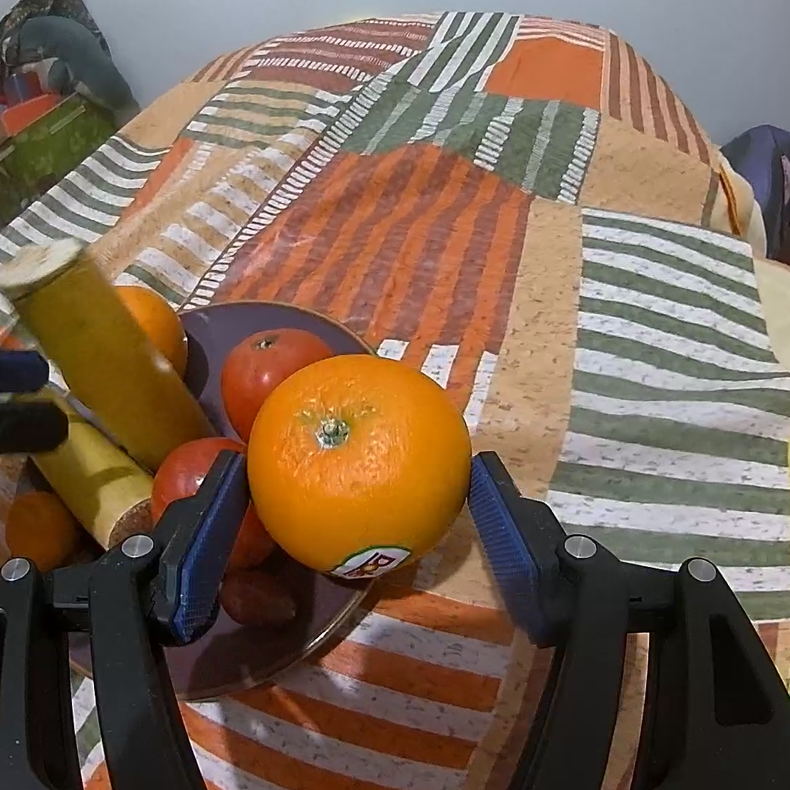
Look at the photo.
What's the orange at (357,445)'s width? ~5.6cm
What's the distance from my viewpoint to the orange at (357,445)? ~9.9cm
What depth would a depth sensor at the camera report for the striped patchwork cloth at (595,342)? ~18.0cm
